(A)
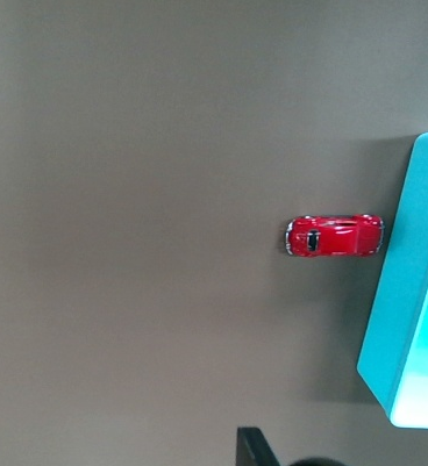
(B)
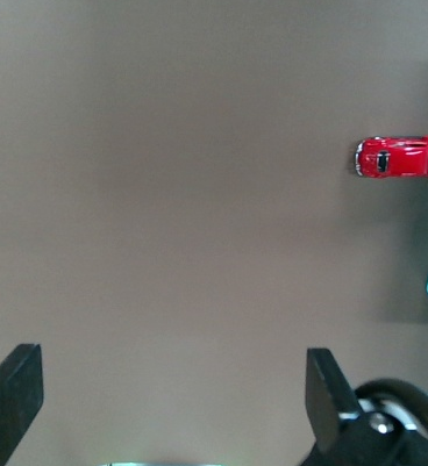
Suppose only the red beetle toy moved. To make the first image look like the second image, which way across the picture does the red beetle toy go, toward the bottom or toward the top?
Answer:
toward the top
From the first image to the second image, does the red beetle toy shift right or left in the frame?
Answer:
right
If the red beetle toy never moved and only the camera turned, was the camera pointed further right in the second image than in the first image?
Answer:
no
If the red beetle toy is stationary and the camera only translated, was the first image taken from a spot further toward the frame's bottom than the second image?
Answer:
no
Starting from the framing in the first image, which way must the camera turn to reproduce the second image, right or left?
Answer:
left
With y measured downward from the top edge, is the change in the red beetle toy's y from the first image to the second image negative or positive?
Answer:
negative
